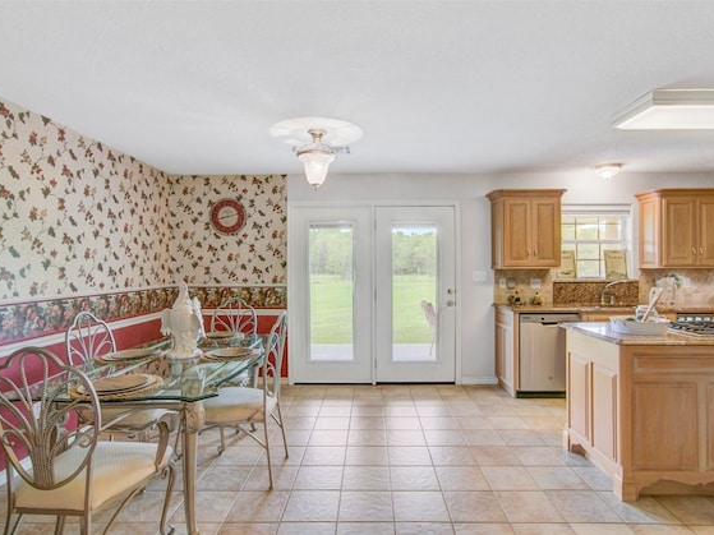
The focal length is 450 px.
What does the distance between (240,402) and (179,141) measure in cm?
212

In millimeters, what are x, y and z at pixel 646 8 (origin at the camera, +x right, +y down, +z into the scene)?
(1124, -1004, 1704)

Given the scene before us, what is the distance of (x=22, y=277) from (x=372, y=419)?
2660mm

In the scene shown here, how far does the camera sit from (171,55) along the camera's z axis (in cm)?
214

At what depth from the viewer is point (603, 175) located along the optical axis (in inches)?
170

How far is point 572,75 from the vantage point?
7.61 feet

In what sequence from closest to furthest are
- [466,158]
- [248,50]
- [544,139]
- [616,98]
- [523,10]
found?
[523,10] < [248,50] < [616,98] < [544,139] < [466,158]

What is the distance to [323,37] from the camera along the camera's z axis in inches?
77.2

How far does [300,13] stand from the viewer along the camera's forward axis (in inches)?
70.1

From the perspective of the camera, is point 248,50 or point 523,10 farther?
point 248,50

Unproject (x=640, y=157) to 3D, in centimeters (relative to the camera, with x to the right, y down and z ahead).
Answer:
(260, -101, 404)

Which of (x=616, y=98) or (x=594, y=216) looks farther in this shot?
(x=594, y=216)

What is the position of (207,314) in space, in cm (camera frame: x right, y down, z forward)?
(-159, 50, 483)

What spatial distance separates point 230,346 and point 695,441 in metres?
2.82

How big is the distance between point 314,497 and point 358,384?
231 centimetres

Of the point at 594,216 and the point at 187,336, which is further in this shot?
the point at 594,216

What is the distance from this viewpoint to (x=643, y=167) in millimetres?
4460

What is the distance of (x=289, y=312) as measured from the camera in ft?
15.9

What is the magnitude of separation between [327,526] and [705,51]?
289 cm

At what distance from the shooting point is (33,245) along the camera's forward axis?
294cm

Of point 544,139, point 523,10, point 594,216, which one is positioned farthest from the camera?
point 594,216

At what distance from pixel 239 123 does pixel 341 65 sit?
1144mm

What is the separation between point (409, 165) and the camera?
14.4 feet
